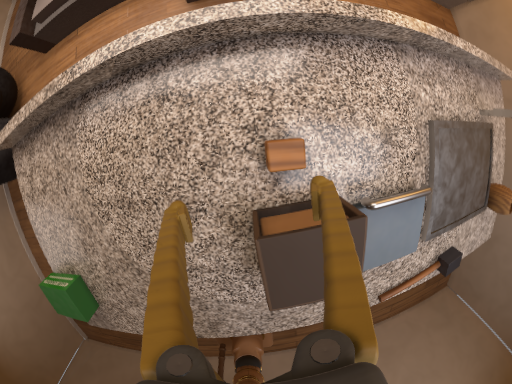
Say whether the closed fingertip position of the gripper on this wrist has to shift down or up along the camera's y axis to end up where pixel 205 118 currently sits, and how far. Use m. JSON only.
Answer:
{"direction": "up", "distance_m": 0.214}

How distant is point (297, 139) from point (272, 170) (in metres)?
0.100

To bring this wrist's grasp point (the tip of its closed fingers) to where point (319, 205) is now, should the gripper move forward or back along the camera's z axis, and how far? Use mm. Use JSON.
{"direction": "back", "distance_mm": 42}

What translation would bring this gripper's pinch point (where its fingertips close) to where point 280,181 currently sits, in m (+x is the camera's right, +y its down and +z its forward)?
(0.077, -0.044, 0.345)

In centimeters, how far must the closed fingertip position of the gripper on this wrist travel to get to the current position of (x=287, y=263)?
27.3

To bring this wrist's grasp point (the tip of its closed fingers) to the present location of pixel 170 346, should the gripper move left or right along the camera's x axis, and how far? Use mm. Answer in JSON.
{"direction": "left", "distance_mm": 24}

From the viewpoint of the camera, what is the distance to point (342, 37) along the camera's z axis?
1.510ft

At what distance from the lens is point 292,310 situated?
0.729 metres

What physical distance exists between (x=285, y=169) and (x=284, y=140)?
0.239ft

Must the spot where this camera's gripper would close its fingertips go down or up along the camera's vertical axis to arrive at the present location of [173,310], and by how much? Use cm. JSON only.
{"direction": "down", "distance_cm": 3.8}

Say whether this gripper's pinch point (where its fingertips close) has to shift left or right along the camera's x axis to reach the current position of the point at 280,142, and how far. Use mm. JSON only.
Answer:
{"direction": "right", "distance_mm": 68}

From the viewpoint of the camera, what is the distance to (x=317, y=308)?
2.413 ft

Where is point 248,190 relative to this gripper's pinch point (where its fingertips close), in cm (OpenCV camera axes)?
(-1.4, -1.8, 34.8)

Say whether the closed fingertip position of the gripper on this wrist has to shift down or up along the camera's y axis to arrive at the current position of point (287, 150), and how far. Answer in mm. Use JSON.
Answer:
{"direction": "up", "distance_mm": 117}

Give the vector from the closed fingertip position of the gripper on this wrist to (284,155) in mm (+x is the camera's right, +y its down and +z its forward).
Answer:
(78, -105, 265)

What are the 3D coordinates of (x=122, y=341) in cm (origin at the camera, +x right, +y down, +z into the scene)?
(-207.9, 232.8, 209.6)

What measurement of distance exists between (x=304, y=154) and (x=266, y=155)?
96 mm

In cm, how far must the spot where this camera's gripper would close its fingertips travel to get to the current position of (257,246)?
22.3

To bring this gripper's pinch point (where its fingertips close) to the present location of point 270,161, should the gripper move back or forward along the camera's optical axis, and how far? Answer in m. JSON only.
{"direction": "forward", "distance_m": 0.268}

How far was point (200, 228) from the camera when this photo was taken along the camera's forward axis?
60.8 cm
